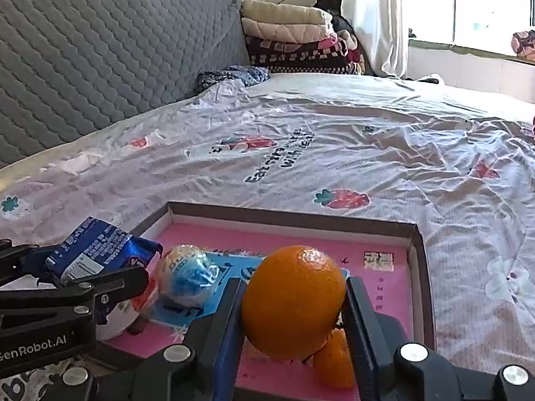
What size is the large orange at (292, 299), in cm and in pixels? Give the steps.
Actual size ≈ 3.7 cm
Edges: (264, 354), (319, 250)
Size in pixels = sqrt((319 - 264)^2 + (354 - 250)^2) = 118 px
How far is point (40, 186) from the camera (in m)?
0.490
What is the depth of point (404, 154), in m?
0.616
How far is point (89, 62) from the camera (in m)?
0.818
